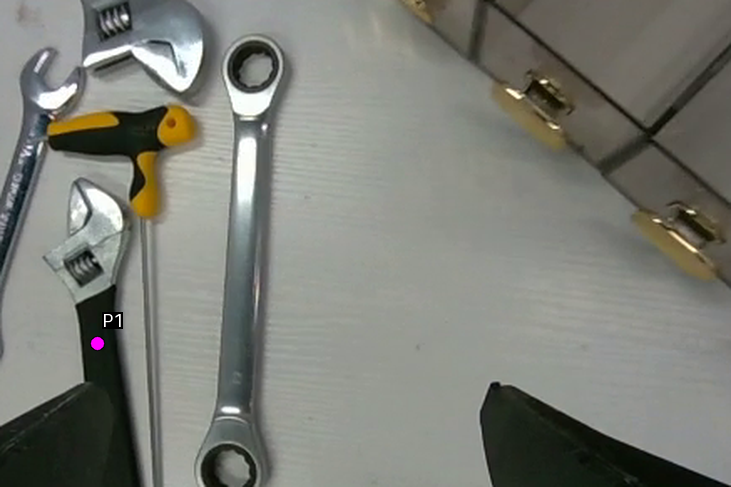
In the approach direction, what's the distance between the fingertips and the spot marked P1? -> That'd be 12.5 centimetres.
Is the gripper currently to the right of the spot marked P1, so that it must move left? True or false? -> True
